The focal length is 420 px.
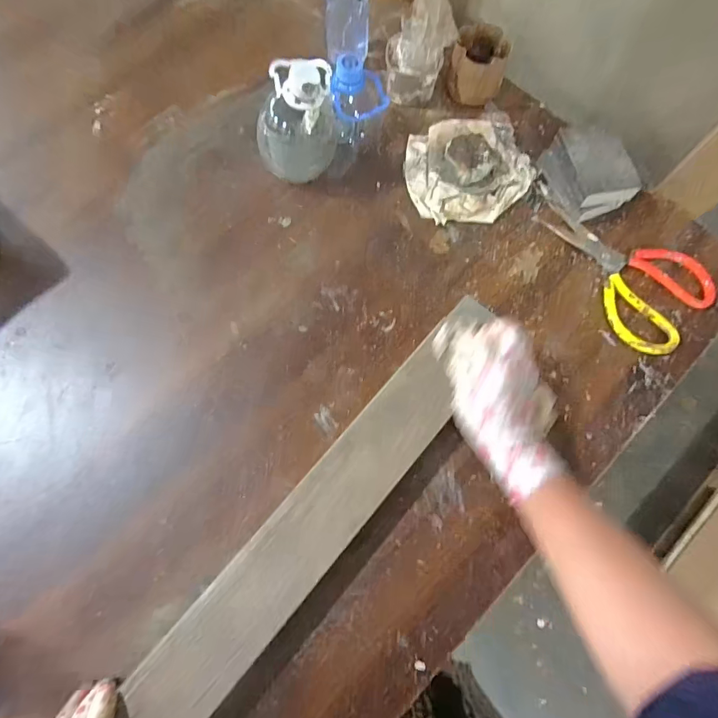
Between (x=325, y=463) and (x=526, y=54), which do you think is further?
(x=526, y=54)

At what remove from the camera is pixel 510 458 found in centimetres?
37.5

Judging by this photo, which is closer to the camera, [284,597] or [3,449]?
[284,597]

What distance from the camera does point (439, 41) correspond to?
1.744 feet

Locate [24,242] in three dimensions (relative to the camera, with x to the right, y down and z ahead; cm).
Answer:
(-39.9, -14.0, 49.8)

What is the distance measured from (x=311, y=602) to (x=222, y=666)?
89 millimetres

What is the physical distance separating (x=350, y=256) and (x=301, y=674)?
1.424 ft

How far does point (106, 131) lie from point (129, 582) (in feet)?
1.761

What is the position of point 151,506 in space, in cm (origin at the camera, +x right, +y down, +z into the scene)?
(-21.0, 14.9, 42.2)

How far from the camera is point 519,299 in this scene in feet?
1.619

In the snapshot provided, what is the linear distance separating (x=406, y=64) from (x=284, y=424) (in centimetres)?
46.0

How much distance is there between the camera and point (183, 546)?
1.353 feet

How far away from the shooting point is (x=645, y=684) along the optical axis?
27.0 cm

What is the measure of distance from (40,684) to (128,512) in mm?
158

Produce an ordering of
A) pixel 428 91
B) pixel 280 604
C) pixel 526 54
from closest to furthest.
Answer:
1. pixel 280 604
2. pixel 428 91
3. pixel 526 54

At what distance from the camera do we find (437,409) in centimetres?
42.3

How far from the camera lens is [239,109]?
551 millimetres

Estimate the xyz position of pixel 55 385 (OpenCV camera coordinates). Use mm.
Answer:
(-331, 29, 455)

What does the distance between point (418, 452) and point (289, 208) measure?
1.095 ft

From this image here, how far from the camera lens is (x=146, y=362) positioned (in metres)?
0.464

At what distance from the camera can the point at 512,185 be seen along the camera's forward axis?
1.701 feet

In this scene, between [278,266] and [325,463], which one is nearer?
[325,463]

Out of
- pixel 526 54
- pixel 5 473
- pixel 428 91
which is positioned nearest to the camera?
pixel 5 473
